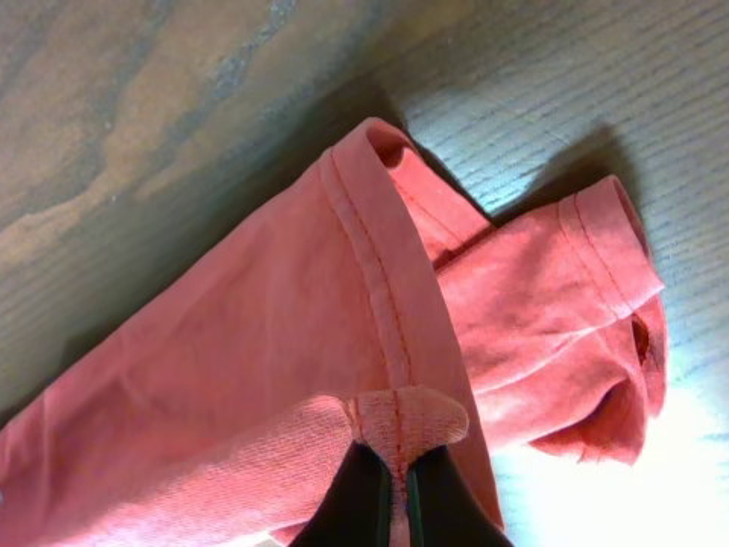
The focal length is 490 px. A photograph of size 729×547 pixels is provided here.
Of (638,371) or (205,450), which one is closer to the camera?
(638,371)

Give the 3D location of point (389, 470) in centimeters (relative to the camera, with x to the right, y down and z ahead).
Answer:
(0.4, 2.9, 7.3)

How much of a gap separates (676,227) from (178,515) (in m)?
0.226

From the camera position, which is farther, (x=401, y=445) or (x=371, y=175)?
(x=371, y=175)

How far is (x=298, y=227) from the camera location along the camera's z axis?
163mm

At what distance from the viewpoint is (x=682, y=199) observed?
0.507ft

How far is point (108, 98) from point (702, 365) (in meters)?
0.247

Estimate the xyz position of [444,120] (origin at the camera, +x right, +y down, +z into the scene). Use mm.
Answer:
(25, -48, 154)

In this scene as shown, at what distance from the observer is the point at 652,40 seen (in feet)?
0.424

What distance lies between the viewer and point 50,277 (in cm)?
22.9

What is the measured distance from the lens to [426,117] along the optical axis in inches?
6.06

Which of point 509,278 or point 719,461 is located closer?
point 509,278

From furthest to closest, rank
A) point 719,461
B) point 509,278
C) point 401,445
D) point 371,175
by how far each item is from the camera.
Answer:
point 719,461 > point 509,278 > point 371,175 > point 401,445

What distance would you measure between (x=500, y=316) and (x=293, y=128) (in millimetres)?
95

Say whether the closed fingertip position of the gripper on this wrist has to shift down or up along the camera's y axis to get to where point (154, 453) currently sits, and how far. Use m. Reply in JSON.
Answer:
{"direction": "down", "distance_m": 0.043}

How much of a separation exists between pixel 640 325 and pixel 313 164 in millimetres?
127

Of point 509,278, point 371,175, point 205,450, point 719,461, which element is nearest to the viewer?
point 371,175

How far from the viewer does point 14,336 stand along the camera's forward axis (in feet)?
0.858

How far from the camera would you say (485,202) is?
0.168 metres

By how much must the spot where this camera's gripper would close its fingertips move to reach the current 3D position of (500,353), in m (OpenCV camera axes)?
(0.042, -0.006, 0.075)

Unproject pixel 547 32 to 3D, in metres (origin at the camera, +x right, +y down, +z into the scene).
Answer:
(0.051, -0.067, 0.133)

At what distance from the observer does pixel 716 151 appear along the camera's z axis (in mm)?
143

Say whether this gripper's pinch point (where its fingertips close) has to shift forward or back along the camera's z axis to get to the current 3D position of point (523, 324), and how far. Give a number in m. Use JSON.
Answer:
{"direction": "forward", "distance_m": 0.072}

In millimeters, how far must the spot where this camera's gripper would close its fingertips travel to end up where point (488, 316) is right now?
87

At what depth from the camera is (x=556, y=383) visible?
17.6 cm

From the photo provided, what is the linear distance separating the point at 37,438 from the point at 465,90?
0.819 feet

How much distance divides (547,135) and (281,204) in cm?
9.0
